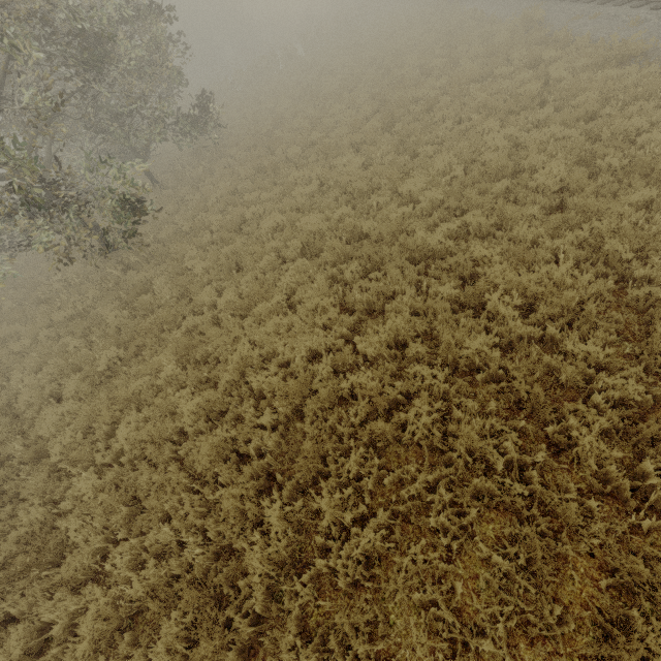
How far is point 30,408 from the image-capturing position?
8.09 meters

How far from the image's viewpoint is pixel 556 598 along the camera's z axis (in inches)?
135

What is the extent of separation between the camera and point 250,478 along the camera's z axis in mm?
5121

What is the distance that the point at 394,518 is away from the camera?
14.2 feet

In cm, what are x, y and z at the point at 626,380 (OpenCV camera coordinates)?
(407, 69, 455)

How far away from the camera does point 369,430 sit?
4938 mm

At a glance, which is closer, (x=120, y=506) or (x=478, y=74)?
(x=120, y=506)

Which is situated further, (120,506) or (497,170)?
(497,170)

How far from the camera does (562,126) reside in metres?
8.30

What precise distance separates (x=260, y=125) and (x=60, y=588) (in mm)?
22139

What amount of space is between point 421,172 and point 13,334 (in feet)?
46.9

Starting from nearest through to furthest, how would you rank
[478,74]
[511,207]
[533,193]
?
[511,207], [533,193], [478,74]

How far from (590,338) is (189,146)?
19.4 meters

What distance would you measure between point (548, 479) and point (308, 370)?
3702 millimetres

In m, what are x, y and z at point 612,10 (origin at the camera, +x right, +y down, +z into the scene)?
(10.46, -11.84, 12.24)

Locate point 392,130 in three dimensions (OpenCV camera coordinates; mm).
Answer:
(2368, -7573, 12523)

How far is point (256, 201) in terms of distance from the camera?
39.1ft

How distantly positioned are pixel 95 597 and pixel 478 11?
3061 centimetres

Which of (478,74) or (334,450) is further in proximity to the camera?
(478,74)

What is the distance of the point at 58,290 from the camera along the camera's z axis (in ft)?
38.1

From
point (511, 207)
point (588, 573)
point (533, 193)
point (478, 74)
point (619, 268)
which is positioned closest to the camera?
point (588, 573)

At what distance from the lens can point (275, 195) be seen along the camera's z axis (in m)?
11.7

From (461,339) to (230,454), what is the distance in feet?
13.5
